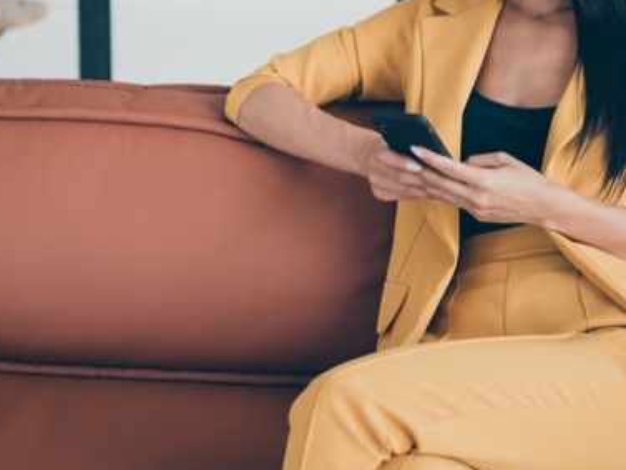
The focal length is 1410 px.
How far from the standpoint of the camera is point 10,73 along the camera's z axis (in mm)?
4025

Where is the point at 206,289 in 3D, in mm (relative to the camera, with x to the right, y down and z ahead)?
(-148, 76, 1969)

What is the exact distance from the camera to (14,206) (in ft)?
6.47

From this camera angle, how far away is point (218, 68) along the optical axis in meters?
3.92

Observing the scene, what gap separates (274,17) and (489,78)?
80.7 inches

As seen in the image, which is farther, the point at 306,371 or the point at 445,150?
the point at 306,371

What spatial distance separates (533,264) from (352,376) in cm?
35

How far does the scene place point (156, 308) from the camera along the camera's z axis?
1.97 metres

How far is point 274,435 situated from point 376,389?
277 millimetres

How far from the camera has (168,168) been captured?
198 centimetres

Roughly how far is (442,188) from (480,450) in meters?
0.32

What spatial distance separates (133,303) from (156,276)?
50 millimetres

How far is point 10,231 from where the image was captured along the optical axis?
1968 millimetres

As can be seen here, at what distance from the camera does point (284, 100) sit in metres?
1.93

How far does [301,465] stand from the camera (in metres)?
1.54

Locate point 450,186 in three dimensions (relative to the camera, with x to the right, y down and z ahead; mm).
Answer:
(164, -58, 1685)

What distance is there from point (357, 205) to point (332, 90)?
6.8 inches

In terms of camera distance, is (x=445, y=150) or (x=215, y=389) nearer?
(x=445, y=150)

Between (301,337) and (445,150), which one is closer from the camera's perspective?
(445,150)

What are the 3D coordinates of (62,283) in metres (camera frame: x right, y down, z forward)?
(-0.35, 0.07, 1.97)

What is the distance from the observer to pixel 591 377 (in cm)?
165
